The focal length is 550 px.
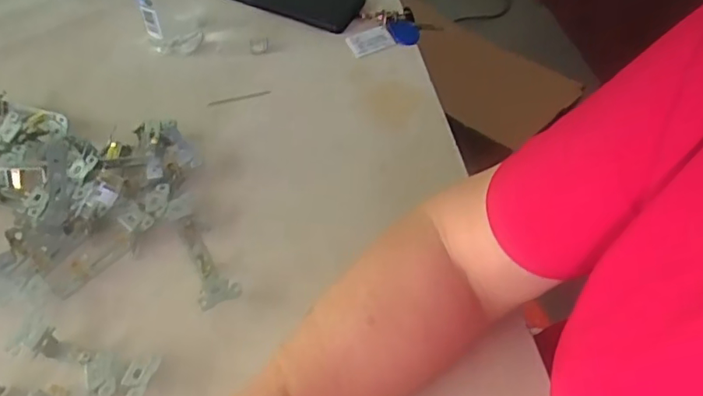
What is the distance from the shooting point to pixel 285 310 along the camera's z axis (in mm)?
440

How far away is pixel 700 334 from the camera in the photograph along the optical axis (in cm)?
23.4

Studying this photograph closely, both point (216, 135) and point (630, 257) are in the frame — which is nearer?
point (630, 257)

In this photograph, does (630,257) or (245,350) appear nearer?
(630,257)

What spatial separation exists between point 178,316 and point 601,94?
1.092ft

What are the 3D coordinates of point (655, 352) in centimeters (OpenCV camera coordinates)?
(13.9, 7.0, 25.0)

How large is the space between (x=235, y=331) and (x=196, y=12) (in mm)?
377

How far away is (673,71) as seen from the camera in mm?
249

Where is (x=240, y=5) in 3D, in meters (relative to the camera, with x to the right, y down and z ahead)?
(-0.128, -0.221, 0.645)

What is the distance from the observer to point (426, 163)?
0.517 meters

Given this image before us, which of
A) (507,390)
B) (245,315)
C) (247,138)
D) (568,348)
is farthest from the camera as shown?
(247,138)

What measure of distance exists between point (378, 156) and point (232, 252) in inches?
6.42

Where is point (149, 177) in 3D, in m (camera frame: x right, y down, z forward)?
(-0.173, -0.017, 0.478)

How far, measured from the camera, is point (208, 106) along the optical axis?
0.566 m

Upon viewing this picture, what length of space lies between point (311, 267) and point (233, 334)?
8.5cm

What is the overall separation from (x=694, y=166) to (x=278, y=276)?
311mm

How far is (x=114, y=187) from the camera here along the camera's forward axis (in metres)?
0.472

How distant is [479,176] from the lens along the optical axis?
388 mm

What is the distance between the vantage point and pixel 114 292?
17.36 inches

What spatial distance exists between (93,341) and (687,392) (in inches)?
14.89

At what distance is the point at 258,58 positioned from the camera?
604mm

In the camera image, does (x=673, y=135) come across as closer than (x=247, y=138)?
Yes

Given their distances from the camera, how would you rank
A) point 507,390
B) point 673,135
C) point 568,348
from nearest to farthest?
point 673,135
point 568,348
point 507,390
